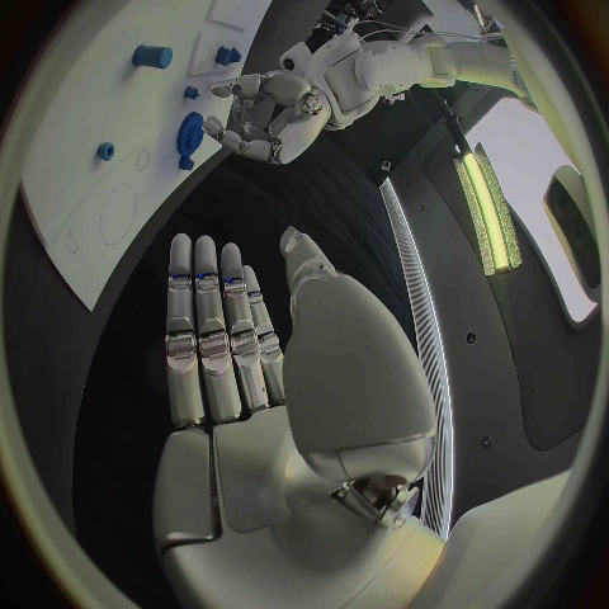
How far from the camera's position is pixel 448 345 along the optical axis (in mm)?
1208

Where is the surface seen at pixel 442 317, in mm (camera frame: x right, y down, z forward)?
(1410, 111, 1345)

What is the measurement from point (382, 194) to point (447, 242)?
172.9 centimetres

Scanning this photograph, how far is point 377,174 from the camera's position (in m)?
2.701

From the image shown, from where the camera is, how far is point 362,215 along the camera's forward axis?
1762 mm

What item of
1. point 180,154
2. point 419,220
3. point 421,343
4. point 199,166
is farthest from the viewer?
point 419,220

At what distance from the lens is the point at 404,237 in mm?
2110

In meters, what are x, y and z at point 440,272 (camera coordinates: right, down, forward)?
(1.534, -0.276, 1.473)

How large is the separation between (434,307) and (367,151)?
95.60 inches

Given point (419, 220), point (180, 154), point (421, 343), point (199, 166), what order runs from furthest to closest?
point (419, 220)
point (421, 343)
point (199, 166)
point (180, 154)

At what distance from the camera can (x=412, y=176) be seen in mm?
2153

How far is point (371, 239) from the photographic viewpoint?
1683mm

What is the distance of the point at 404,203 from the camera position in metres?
2.255

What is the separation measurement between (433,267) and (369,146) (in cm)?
207.9

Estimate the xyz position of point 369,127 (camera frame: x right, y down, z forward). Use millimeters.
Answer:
(1193, -2407, 2174)

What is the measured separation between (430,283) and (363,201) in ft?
3.792

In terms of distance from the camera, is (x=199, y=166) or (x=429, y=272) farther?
(x=429, y=272)

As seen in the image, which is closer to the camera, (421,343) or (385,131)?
(421,343)

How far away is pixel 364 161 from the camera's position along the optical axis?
2.563 m

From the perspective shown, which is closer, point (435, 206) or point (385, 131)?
point (435, 206)

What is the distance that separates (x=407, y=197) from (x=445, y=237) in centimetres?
105.2

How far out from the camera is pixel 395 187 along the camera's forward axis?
8.333 feet

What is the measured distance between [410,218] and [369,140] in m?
1.378
